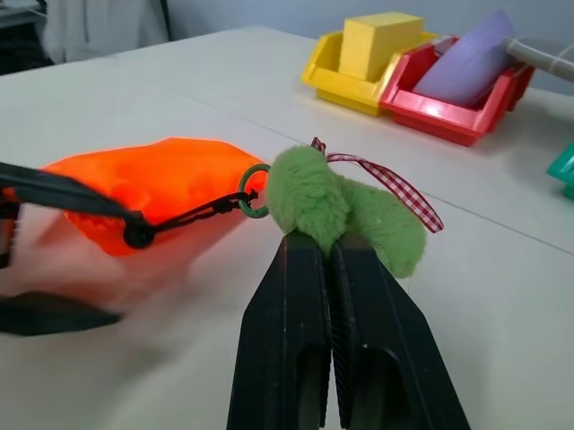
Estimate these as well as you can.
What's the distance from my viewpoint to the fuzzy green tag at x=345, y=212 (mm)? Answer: I'd say 96 mm.
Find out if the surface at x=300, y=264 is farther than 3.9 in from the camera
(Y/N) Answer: N
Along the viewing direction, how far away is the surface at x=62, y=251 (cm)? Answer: Its depth is about 25.7 cm.
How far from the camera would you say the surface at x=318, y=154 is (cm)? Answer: Somewhere near 10.7 cm.
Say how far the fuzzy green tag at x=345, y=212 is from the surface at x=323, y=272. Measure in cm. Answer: It's about 2.7 cm.
